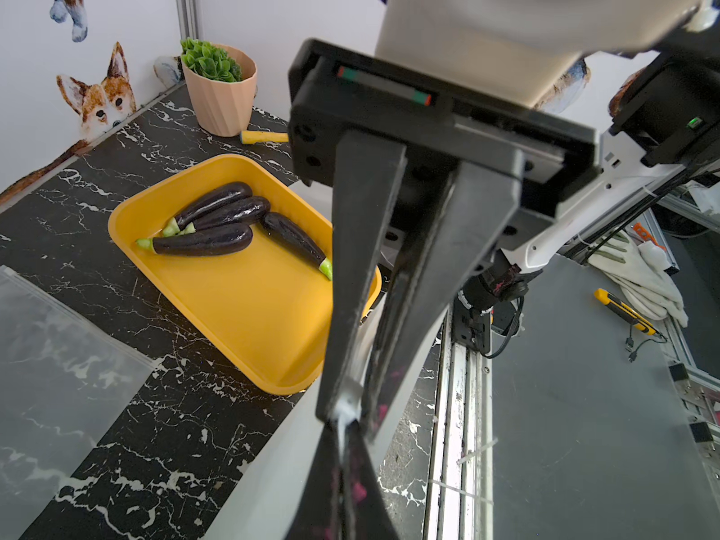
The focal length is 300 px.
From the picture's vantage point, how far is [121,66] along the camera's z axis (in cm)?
52.6

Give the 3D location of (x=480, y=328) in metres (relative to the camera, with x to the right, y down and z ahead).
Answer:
(0.209, 0.096, 0.545)

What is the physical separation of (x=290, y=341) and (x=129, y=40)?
0.597 m

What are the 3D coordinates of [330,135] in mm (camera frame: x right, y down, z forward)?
(-10, -41, 96)

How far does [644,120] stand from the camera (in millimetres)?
316

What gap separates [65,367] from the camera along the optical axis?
0.346m

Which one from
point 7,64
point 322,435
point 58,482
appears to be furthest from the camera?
point 7,64

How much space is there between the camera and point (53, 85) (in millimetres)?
430

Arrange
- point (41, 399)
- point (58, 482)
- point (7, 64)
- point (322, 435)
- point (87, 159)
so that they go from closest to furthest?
point (322, 435) → point (58, 482) → point (41, 399) → point (7, 64) → point (87, 159)

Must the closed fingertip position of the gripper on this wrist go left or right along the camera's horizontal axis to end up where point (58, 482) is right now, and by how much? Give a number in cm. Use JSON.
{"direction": "left", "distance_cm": 30.7}

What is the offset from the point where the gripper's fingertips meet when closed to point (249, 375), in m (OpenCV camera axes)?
(-0.123, 0.065, 0.248)

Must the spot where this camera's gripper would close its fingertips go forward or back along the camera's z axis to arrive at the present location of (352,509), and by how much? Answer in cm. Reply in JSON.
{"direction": "back", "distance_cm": 3.1}

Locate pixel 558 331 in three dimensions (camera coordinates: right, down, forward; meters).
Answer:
(0.392, 0.115, 0.629)

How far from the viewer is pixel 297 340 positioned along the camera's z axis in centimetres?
45.1

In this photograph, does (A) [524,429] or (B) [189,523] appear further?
(A) [524,429]

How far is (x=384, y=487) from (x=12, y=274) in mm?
556

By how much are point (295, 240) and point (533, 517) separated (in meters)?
0.507

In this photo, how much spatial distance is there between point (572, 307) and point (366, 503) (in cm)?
76.4

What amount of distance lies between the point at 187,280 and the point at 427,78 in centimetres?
44.8

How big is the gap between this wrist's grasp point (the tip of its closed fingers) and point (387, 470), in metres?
0.371

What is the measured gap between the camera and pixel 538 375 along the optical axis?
55.9 centimetres

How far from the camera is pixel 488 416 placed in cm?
49.1

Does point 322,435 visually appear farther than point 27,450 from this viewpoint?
No

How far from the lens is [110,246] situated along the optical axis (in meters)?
0.436

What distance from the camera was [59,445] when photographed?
0.312 metres

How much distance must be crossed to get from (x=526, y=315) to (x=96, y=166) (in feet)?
2.756

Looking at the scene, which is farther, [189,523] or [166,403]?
[166,403]
